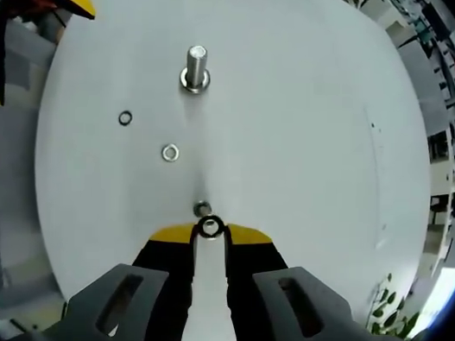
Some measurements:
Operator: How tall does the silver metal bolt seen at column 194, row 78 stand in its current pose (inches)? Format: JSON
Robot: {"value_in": 2.6}
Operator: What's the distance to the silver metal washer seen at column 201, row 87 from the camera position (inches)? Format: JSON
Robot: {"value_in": 8.0}
